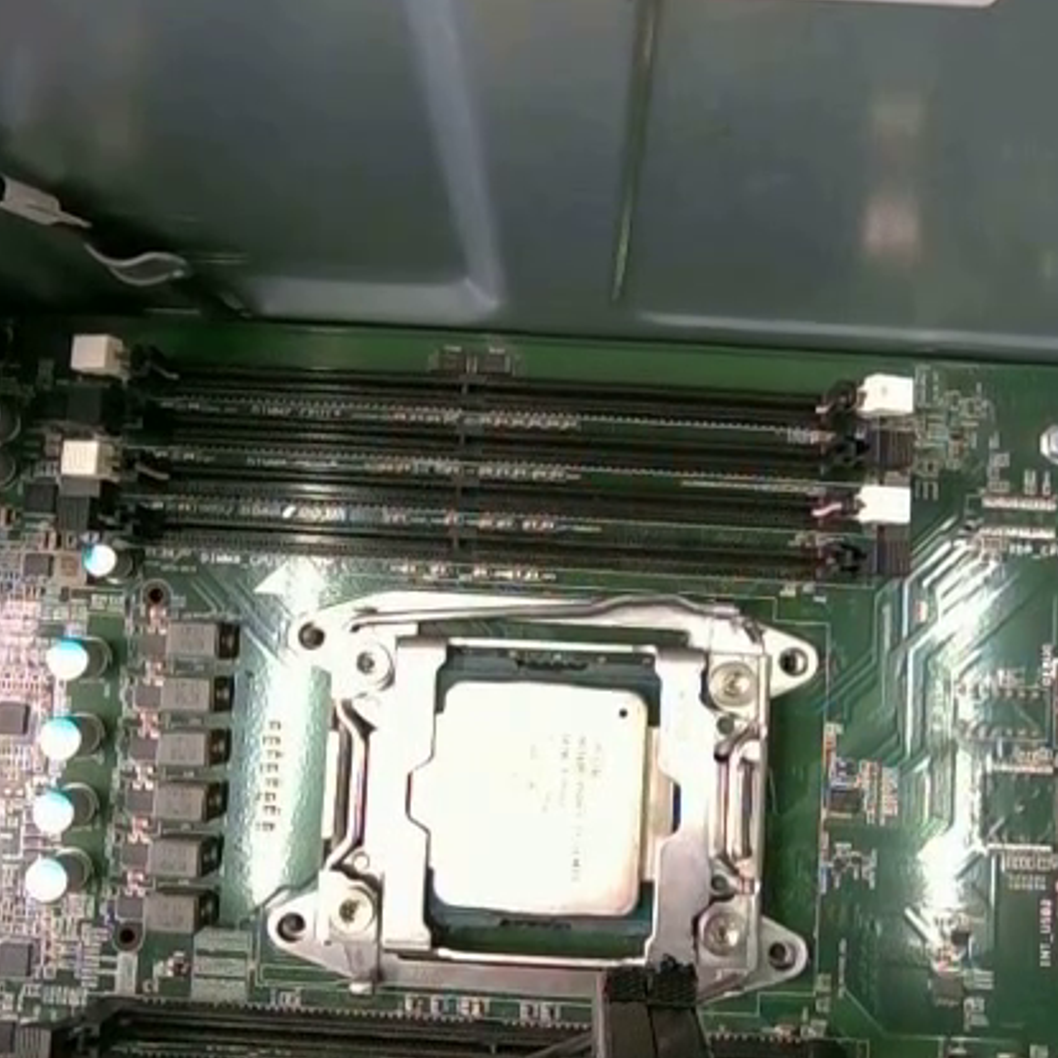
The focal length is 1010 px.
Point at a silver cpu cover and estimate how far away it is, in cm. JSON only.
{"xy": [523, 773], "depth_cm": 18.8}
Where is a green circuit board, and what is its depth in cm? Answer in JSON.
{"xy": [998, 745], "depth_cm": 19.6}
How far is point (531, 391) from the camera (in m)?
0.20
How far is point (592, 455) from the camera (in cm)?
19.9
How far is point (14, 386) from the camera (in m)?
0.20
